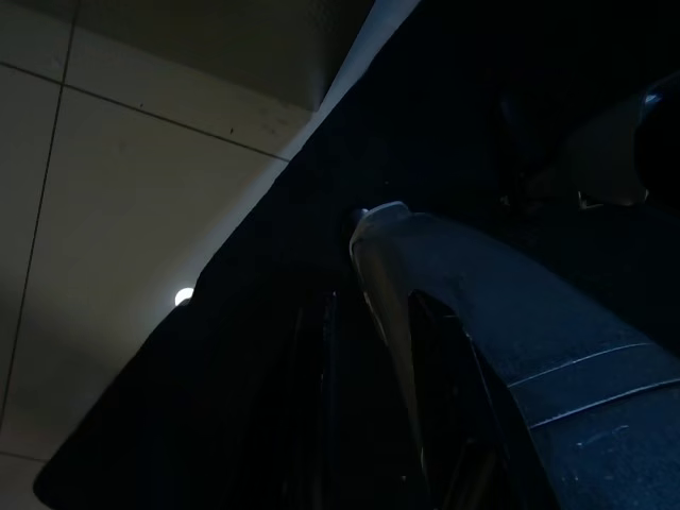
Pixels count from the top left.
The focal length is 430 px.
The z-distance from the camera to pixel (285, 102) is 21 inches.
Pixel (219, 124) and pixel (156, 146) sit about 3 inches from each other.
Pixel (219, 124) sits 21 inches from the camera.
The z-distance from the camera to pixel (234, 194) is 22 inches.
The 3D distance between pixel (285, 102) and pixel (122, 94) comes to 8 inches.
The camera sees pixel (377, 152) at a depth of 22 inches.
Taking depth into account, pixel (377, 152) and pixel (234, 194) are 8 inches apart.
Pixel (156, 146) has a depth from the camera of 21 inches.
